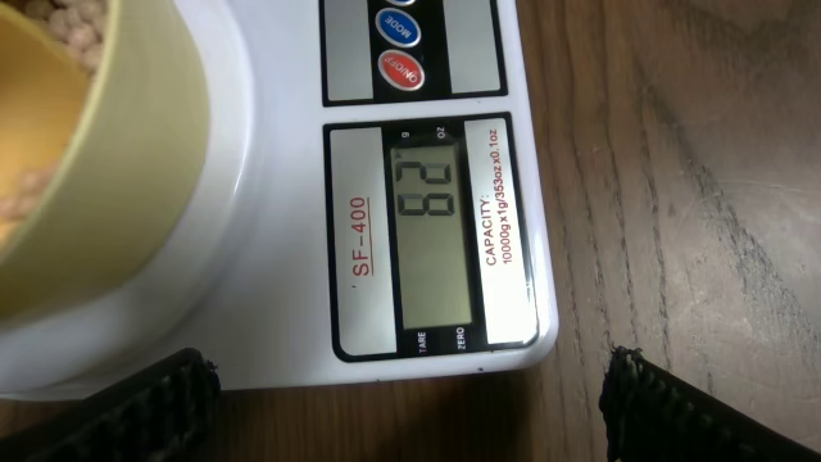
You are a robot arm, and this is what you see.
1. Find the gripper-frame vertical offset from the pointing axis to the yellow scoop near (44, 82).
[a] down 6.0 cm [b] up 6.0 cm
b
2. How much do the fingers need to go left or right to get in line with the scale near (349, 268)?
Left 1.7 cm
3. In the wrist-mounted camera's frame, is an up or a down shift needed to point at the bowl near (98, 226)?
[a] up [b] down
a
